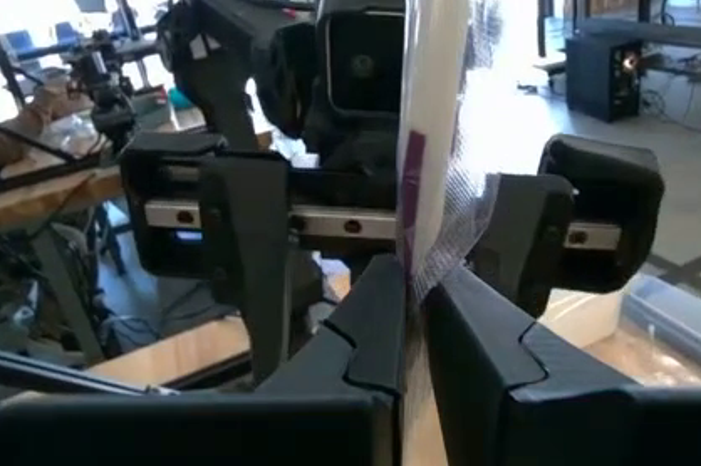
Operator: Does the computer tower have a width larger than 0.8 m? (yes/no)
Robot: no
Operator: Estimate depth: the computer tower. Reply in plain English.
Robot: Maybe 3.28 m.
